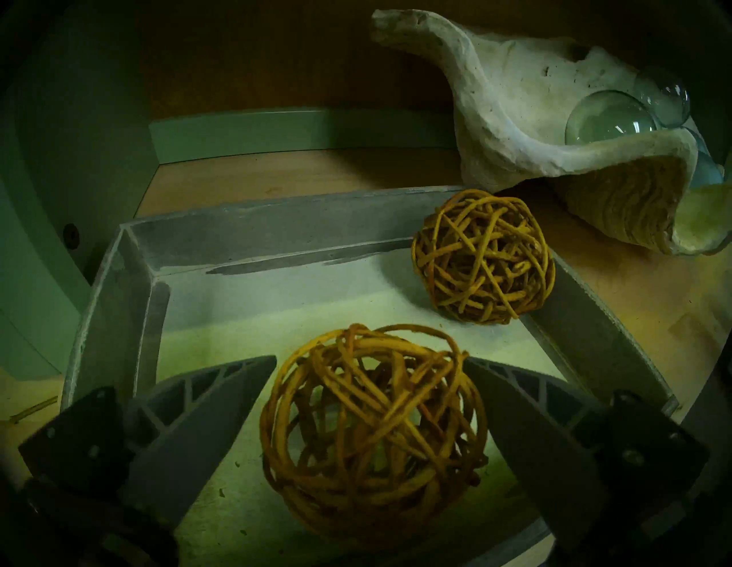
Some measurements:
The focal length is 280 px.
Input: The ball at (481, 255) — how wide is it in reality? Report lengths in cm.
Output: 7.1 cm
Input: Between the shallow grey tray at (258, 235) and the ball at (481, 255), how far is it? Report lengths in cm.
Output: 14.6 cm
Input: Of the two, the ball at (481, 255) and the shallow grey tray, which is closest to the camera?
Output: the ball
